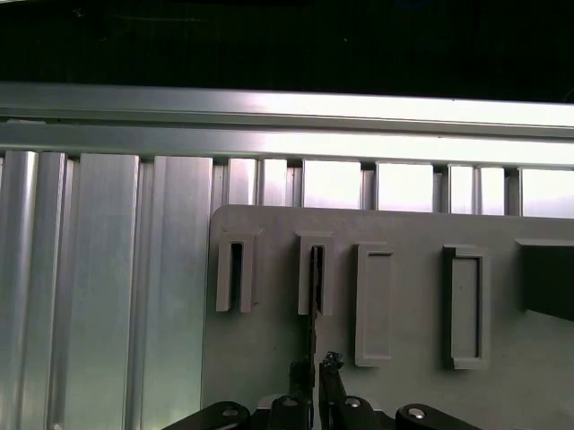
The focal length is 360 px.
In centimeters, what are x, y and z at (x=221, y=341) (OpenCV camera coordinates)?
(-3.2, 6.2, 18.0)

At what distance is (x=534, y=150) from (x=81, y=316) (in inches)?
10.19

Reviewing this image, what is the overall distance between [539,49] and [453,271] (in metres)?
1.04

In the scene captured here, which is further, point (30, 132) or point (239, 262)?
point (30, 132)

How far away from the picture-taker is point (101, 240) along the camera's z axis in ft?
0.60

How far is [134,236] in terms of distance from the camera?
18.5cm

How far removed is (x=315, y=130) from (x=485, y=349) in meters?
0.14

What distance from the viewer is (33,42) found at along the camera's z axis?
895 mm

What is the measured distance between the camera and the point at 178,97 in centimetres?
18.7

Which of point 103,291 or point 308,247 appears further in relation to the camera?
point 103,291

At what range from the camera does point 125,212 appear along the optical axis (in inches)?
7.30

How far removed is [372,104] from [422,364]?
0.14m

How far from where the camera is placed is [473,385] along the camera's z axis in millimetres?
180

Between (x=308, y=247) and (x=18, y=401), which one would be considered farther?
(x=18, y=401)

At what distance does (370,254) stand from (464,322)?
0.06m

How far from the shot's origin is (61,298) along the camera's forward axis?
0.602 feet

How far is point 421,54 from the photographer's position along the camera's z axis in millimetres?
895

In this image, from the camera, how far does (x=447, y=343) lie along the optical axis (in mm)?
175

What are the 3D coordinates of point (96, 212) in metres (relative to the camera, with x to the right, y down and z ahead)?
(-0.099, -0.004, 0.185)

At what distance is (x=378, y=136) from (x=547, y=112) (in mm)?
95

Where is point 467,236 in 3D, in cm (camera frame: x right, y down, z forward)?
(9.5, 0.8, 18.4)
